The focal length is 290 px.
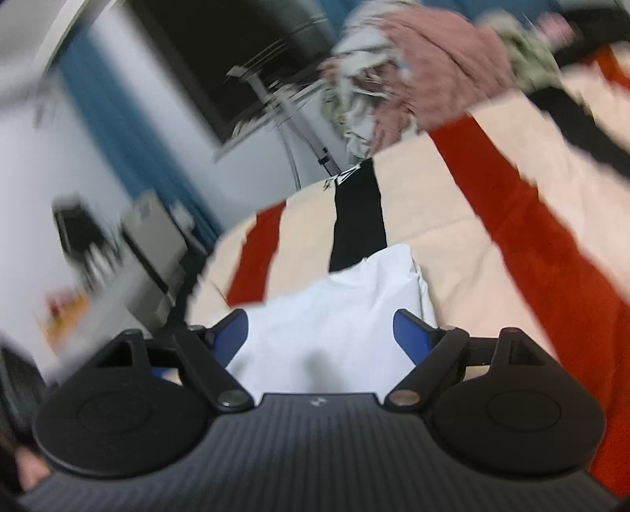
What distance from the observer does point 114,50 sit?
50.83 inches

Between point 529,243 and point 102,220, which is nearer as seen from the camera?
point 529,243

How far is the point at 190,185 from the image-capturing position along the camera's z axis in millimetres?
1823

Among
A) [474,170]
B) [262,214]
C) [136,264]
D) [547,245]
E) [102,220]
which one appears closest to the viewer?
[547,245]

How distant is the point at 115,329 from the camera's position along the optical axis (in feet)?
3.288

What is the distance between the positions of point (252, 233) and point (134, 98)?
5.702ft

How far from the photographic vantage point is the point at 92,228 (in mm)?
1392

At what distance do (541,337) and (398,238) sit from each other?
8.00 inches

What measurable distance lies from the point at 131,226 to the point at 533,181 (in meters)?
1.393

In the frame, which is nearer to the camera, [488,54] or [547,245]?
[547,245]

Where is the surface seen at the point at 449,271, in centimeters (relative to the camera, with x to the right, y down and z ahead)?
(12.1, 2.5, 25.5)

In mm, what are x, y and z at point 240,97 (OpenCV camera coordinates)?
(-495, -916, 1617)

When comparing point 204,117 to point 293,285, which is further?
point 204,117

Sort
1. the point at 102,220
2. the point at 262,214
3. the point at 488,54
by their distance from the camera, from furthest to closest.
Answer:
1. the point at 102,220
2. the point at 488,54
3. the point at 262,214

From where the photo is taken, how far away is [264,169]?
172.7cm

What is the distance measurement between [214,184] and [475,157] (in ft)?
5.719

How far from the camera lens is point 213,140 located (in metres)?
1.684

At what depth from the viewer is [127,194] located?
1.742 meters

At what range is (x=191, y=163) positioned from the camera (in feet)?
5.777

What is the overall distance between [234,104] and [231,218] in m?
0.765

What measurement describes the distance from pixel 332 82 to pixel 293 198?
83.0 centimetres

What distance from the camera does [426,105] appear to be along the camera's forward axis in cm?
85.3

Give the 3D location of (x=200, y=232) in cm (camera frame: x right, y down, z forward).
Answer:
(-80.4, -8.0, 185.5)
